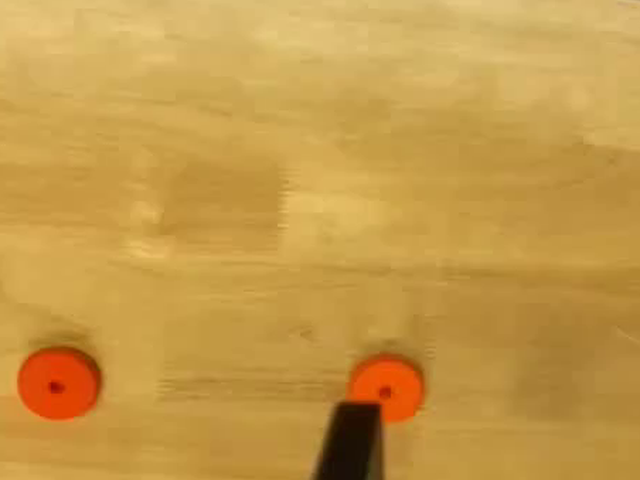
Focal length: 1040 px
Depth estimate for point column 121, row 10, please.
It's roughly 47.7 centimeters from the lens.
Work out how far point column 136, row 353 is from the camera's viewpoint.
It's 52.2 centimeters away.
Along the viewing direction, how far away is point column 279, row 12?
48.1 centimeters from the camera.
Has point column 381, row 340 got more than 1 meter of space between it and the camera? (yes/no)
No
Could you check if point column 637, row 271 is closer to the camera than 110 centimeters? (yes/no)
Yes
